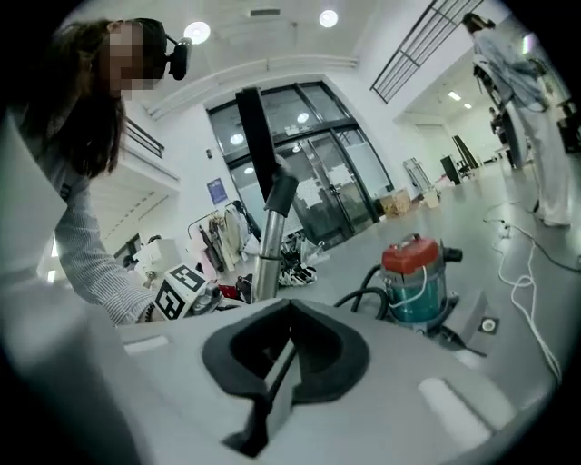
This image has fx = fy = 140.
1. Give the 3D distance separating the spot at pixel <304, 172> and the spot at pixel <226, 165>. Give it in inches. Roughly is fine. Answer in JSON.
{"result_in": 65}
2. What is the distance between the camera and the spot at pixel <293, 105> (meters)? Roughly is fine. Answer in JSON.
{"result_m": 2.95}
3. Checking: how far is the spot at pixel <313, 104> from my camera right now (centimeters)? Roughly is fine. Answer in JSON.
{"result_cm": 303}
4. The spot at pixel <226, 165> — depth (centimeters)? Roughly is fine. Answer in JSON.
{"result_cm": 246}
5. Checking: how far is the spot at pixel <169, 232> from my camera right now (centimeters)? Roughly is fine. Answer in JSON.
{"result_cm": 221}
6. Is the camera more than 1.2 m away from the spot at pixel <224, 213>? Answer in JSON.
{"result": true}
